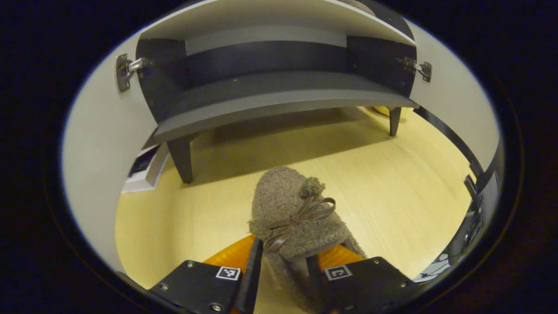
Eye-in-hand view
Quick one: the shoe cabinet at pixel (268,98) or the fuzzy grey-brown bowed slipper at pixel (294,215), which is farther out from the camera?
Looks like the shoe cabinet.
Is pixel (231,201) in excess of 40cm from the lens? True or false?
false
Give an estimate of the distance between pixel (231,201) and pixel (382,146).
About 32cm apart.
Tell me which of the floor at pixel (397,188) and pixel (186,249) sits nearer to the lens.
That would be pixel (186,249).
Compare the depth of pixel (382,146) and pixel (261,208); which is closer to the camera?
It looks like pixel (261,208) is nearer.
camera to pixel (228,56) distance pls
26cm from the camera.
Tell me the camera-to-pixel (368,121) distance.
The depth is 34cm.
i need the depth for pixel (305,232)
Roughly 9cm from the viewpoint.
